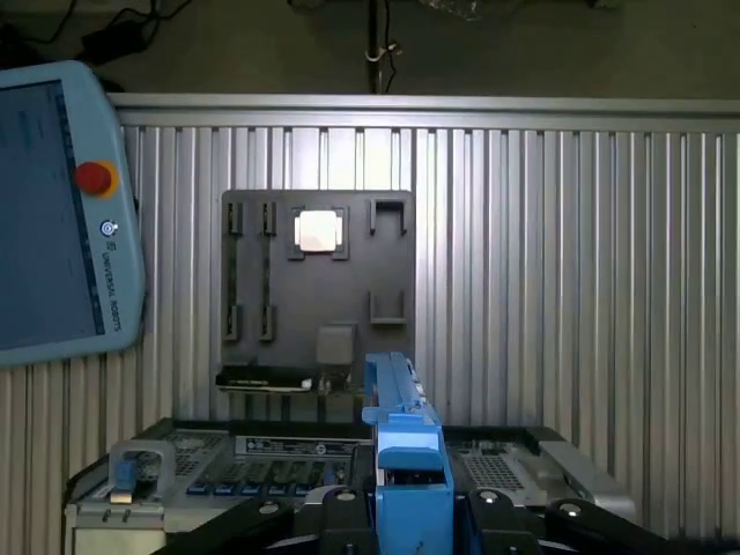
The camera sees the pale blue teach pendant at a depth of 46 cm.
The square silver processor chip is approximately 5 cm in width.
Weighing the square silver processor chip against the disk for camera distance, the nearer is the disk.
